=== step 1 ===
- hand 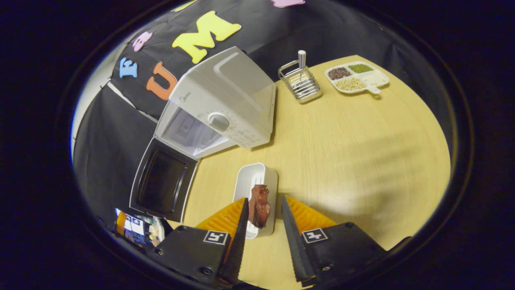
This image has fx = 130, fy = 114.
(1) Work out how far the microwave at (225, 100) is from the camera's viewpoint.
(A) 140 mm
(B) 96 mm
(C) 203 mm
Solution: C
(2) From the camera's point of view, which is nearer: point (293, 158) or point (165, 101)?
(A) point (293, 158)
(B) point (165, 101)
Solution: A
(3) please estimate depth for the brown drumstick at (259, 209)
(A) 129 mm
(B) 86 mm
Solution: A
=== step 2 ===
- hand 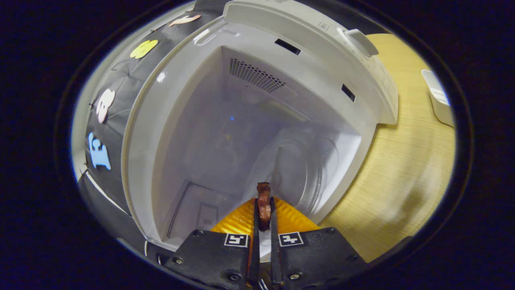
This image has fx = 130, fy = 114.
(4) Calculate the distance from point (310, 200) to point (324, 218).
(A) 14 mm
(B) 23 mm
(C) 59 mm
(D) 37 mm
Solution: C
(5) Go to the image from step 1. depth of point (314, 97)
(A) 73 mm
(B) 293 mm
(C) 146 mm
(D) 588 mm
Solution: B
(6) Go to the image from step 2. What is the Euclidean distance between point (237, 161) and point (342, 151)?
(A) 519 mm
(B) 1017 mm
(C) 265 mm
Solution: C
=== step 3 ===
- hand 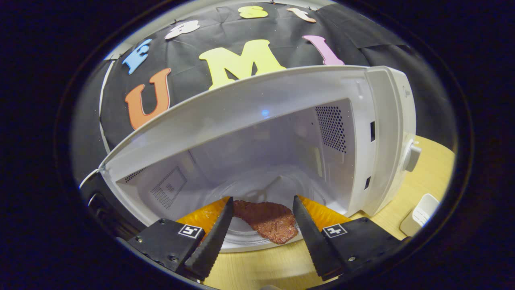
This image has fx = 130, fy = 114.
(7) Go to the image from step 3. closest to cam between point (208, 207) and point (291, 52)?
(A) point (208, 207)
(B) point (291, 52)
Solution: A
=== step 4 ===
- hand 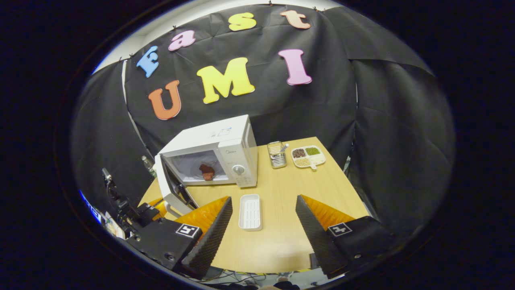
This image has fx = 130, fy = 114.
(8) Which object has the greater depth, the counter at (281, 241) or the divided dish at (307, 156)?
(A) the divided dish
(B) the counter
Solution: A
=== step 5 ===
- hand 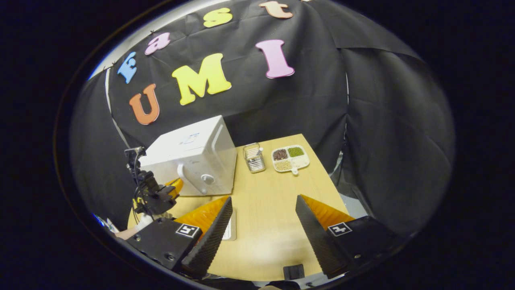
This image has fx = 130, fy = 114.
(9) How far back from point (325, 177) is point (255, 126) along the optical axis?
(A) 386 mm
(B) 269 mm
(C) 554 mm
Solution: A
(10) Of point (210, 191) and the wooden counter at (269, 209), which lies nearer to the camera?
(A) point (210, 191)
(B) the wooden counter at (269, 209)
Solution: B
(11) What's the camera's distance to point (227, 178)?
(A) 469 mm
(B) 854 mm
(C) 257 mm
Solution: A
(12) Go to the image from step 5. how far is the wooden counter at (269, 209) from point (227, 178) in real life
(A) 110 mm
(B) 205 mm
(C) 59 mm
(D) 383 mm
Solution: B
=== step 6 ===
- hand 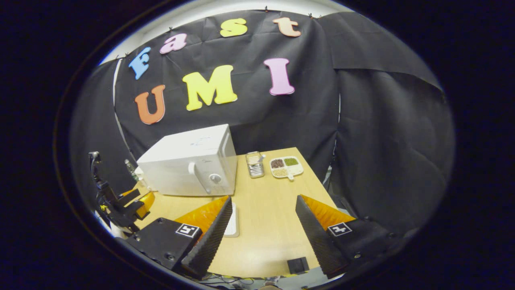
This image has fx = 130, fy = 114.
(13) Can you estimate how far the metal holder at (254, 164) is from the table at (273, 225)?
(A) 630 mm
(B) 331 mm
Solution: B
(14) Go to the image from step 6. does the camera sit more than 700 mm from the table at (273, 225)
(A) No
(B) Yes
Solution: A
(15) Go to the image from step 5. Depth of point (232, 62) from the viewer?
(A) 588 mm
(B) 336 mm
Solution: A
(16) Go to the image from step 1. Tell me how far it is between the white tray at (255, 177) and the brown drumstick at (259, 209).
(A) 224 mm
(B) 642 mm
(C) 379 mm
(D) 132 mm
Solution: D
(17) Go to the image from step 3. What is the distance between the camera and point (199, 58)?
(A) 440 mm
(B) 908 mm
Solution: A
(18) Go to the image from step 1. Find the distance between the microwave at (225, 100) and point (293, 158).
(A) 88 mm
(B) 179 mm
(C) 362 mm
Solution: B
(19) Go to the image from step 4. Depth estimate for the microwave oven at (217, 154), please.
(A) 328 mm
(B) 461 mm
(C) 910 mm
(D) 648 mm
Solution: B
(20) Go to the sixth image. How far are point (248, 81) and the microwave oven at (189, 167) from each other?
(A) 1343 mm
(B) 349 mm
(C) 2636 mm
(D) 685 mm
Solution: D
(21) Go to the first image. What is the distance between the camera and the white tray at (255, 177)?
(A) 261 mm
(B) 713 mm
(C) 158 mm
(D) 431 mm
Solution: A
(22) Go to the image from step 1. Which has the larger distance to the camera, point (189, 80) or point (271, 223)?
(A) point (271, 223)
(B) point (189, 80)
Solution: A
